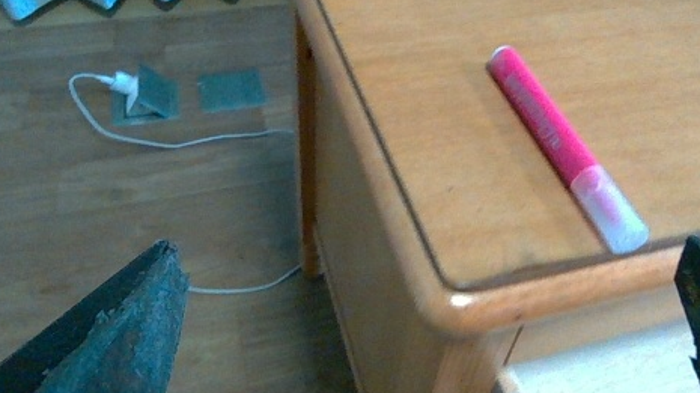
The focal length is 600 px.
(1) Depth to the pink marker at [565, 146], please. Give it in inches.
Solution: 11.3 inches.
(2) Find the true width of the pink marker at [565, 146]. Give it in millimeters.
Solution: 18 millimeters.
